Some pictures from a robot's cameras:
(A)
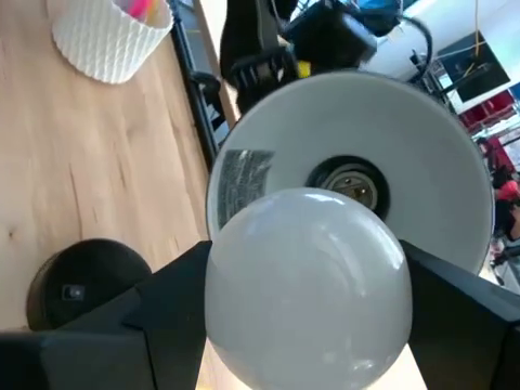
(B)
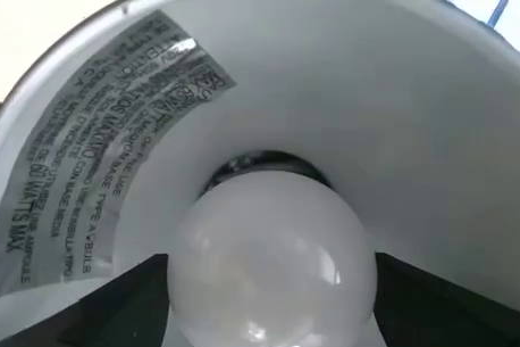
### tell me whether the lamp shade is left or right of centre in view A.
Right

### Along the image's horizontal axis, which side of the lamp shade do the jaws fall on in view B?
Right

